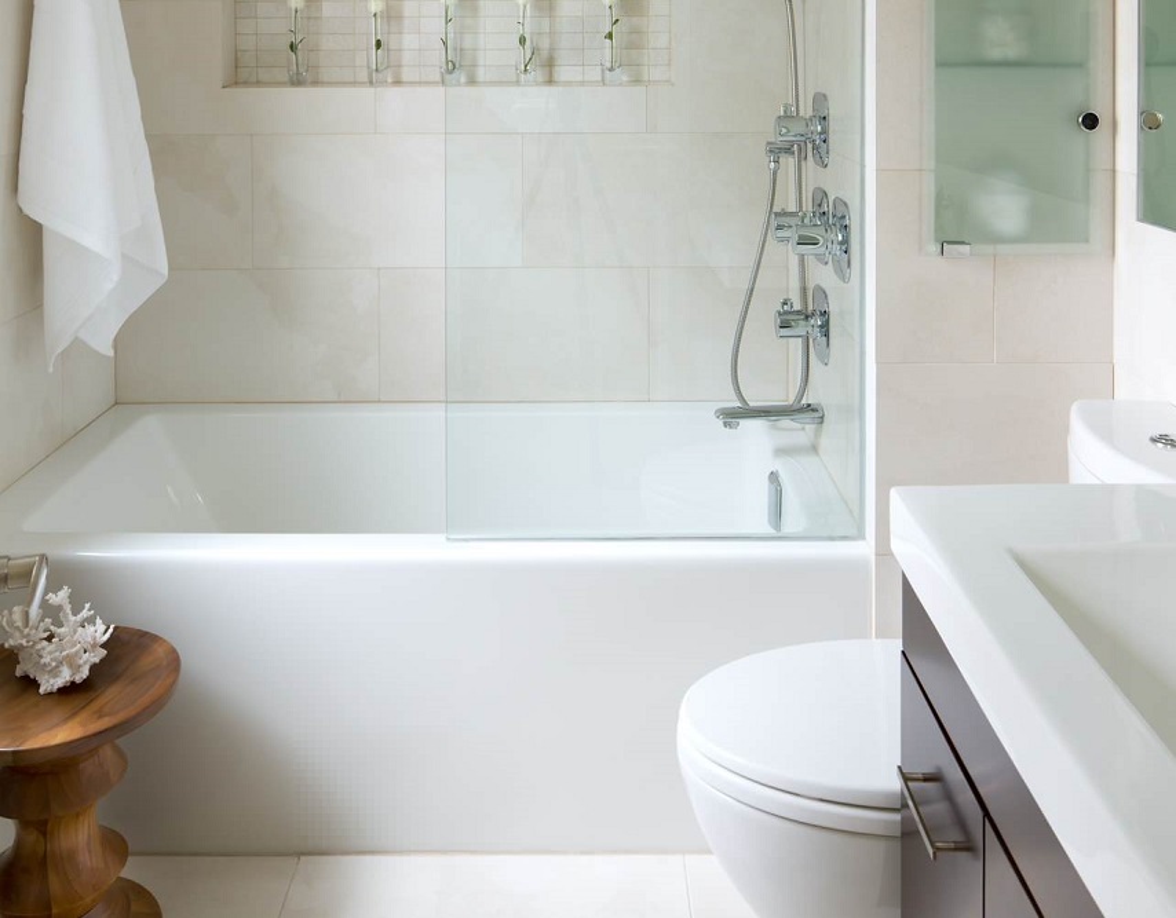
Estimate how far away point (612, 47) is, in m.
2.468
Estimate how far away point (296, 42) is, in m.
3.283
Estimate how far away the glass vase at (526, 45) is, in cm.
251.4
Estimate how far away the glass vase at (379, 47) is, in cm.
325.4
